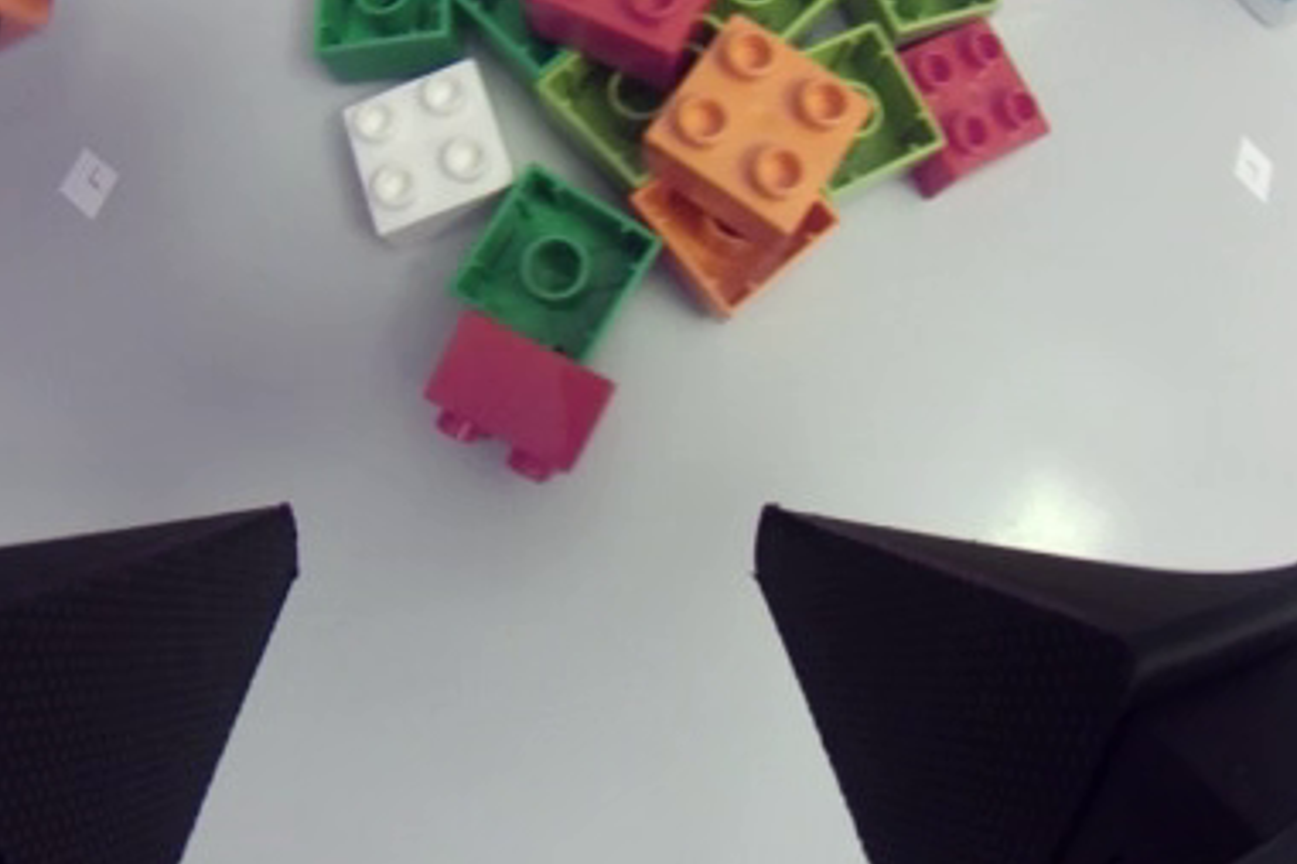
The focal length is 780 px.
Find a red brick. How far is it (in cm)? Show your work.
Location: (520, 391)
Edges: (439, 362), (589, 437)
Size in the image = √((589 − 439)² + (437 − 362)²) = 168 px
True size ≈ 3.1 cm
Depth = focal length × true size ÷ size in the image = 780 × 3.1 ÷ 168 = 14.4 cm
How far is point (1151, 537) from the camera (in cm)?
15.1
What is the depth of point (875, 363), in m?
0.166
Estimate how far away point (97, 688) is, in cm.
5.4
